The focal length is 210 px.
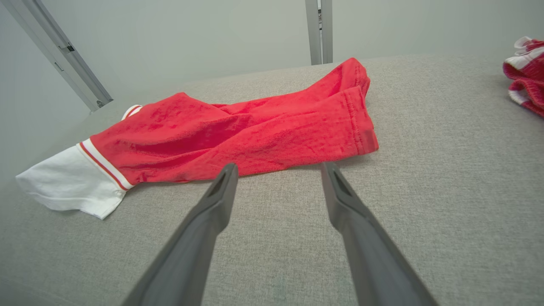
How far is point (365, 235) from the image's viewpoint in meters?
0.069

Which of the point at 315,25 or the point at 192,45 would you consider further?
the point at 192,45

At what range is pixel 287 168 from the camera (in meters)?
0.232

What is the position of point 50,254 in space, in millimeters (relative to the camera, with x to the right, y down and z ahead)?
(-273, 126, 242)

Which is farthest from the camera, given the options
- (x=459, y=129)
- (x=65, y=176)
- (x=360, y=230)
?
(x=65, y=176)

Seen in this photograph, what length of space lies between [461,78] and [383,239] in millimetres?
352

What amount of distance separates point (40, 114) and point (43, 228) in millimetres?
718

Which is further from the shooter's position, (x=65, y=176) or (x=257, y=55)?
(x=257, y=55)

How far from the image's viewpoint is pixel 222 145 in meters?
0.238

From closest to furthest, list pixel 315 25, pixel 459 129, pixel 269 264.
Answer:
pixel 269 264 → pixel 459 129 → pixel 315 25

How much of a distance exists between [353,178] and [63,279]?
1.106ft

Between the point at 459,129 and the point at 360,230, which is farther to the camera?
the point at 459,129

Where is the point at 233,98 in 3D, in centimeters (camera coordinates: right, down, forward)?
(-6.9, -9.7, 37.9)

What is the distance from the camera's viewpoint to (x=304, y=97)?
0.292m

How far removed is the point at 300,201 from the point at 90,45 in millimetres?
1102

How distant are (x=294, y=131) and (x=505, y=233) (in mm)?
190

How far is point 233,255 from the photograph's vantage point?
0.621ft

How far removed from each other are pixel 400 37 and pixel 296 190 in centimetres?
67.8

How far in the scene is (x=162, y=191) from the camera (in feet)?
0.836

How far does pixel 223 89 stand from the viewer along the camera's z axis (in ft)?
1.396

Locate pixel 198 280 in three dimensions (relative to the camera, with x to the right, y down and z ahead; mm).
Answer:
(-22, 39, 63)

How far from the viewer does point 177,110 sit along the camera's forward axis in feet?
0.956

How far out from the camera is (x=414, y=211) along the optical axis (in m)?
0.176
